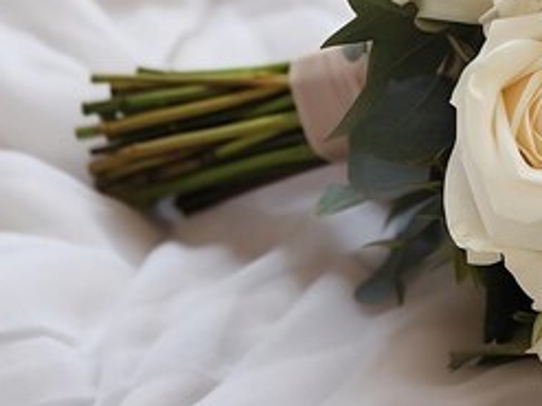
measured distance the pink satin ribbon at (325, 97) to the spot at pixel (323, 3) = 5 inches
the pink satin ribbon z distance from camera = 32 inches
the spot at pixel (154, 260) z-depth = 33 inches
spatial distance the spot at pixel (93, 181) to the spot at pixel (154, 260) = 2 inches
viewer distance to the spot at pixel (93, 181) = 35 inches
range to the spot at pixel (253, 159) = 34 inches
estimated depth of the spot at pixel (323, 3) = 37 inches
